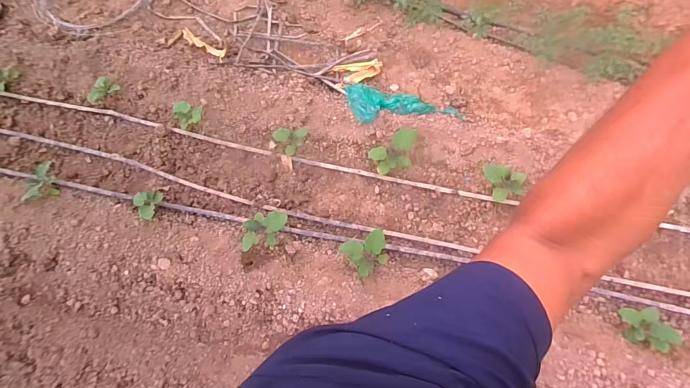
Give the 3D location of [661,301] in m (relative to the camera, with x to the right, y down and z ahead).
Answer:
(1.377, 0.469, 1.581)

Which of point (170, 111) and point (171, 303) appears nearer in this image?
point (171, 303)

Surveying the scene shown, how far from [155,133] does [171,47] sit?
58.9 centimetres

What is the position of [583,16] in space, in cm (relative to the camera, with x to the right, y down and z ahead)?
(124.3, -92.6, 189.6)

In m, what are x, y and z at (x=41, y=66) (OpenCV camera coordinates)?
(-1.669, -0.700, 2.002)

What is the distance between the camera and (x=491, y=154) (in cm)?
177.6

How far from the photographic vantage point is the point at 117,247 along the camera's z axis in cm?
156.5

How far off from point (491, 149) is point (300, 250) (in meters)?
1.038

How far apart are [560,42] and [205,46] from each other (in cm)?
196.4

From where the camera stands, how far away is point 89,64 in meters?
1.975

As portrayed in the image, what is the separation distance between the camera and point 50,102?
1.945 meters

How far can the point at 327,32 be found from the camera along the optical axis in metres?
2.165

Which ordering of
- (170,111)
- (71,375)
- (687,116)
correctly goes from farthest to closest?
(170,111)
(71,375)
(687,116)

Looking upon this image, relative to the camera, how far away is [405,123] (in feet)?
5.985

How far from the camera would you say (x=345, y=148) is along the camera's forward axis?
6.089 ft

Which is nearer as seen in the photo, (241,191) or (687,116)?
(687,116)

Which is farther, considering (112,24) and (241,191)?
(112,24)

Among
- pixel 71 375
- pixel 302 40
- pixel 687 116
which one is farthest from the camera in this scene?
pixel 302 40

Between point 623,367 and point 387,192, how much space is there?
113.9cm

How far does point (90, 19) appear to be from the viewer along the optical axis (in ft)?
7.303

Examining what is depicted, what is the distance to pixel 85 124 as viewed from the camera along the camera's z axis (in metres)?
1.924

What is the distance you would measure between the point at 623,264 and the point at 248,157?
184.4cm

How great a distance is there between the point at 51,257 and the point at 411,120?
1.815 meters
